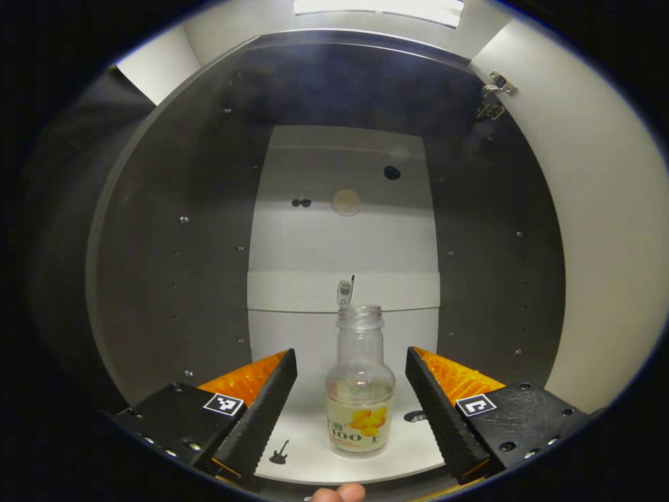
How far from the camera would you say pixel (260, 365) is? No need to be exact. Tell me briefly.
About 117 mm.
Give the depth of pixel (370, 416) relative to the camera. No need to be exact. Answer in a sentence.
Pixel (370, 416) sits about 129 mm away.
Do you think pixel (489, 318) or pixel (340, 135) is closer to the camera? Answer in a sentence.
The nearer one is pixel (489, 318).
What's the depth of pixel (444, 180) in this frame? No need to be exact. Tell me briefly.
Roughly 360 mm from the viewpoint.
Report the depth value at pixel (368, 247). No need to be exact. Tell me briefly.
Close to 388 mm.
So how far away from us is pixel (251, 339) in this picture? No need to be exact. Tell me briefly.
Maybe 346 mm.
